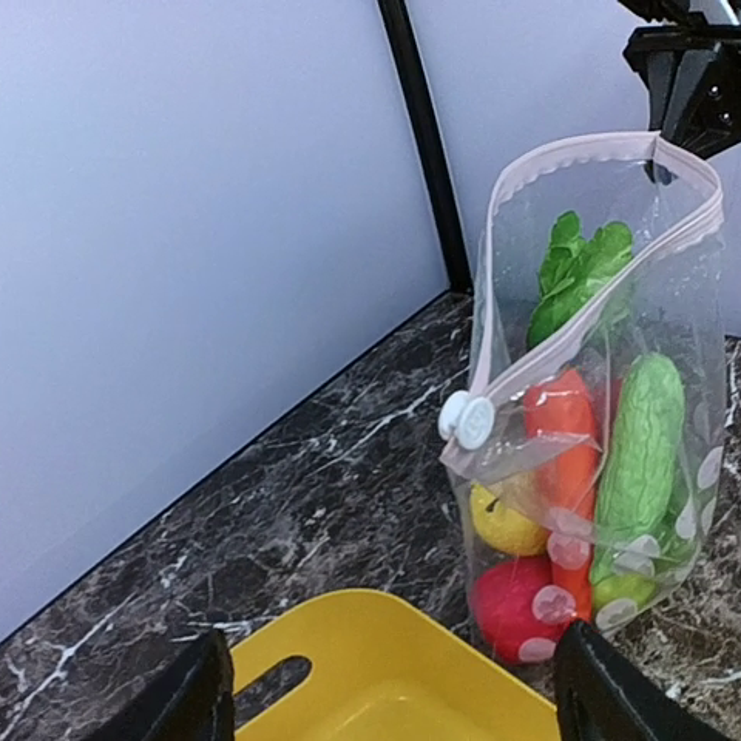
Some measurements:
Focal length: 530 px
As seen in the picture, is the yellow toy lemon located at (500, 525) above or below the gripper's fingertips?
above
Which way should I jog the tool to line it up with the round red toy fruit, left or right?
right
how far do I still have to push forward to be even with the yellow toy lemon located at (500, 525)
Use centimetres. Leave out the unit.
18.2
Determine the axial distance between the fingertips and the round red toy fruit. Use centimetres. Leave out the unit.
14.5
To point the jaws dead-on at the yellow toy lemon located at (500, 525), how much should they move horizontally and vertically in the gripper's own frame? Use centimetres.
right 6.8 and down 12.3
